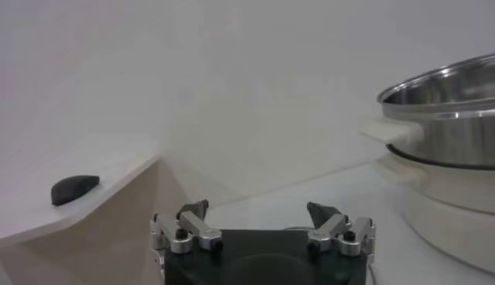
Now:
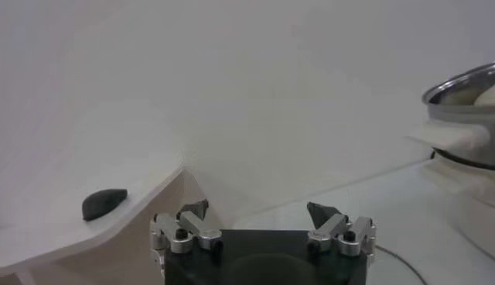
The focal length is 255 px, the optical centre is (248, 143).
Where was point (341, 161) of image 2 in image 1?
[311, 154]
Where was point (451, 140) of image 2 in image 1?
[392, 136]
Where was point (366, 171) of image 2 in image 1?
[334, 165]
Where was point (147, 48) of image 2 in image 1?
[123, 36]
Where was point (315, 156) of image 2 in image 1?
[287, 149]
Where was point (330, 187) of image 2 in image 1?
[300, 179]
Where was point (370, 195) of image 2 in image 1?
[334, 187]
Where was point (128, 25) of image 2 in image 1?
[104, 11]
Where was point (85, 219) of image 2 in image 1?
[54, 204]
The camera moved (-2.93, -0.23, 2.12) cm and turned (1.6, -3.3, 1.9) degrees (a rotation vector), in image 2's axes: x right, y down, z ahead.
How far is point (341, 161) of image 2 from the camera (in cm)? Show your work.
Match in image 1: (311, 154)
Lens distortion: small
With the camera's turn undone = (311, 154) rotated by (-1.6, 3.3, -1.9) degrees = (327, 159)
Disparity in x = 327 - 341 = -14 px
Pixels from centre = 327 - 248 = 79 px
Depth = (focal length * move right - pixels from centre * move ahead) / disparity = (255 * (-2.93) - 79 * 2.12) / (-14) = (-747.15 - 167.48) / (-14) = -914.63 / (-14) = 65.3 cm
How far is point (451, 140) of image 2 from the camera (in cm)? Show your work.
Match in image 1: (392, 136)
Lens distortion: small
With the camera's turn undone = (392, 136) rotated by (-1.6, 3.3, -1.9) degrees = (412, 138)
Disparity in x = 412 - 451 = -39 px
Pixels from centre = 412 - 248 = 164 px
Depth = (focal length * move right - pixels from centre * move ahead) / disparity = (255 * (-2.93) - 164 * 2.12) / (-39) = (-747.15 - 347.68) / (-39) = -1094.83 / (-39) = 28.1 cm
